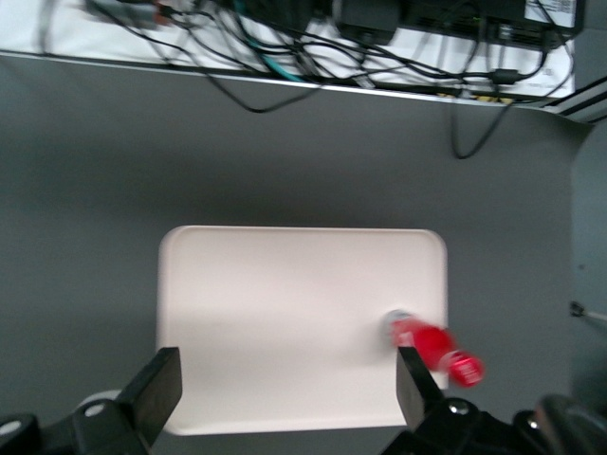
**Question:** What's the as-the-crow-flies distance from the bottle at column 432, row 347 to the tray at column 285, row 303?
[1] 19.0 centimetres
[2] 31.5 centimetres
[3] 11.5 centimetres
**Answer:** 1

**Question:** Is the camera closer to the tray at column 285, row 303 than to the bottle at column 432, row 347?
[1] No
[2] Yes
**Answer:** 1

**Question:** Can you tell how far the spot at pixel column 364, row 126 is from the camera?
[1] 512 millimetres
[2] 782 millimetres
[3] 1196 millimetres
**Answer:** 1

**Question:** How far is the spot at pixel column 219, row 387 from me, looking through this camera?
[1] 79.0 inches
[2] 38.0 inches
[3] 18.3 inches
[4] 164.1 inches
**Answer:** 3

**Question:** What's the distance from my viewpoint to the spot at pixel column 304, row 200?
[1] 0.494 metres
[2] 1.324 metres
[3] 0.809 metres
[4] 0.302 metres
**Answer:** 1

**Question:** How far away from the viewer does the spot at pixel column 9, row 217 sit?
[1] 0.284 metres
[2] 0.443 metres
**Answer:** 2

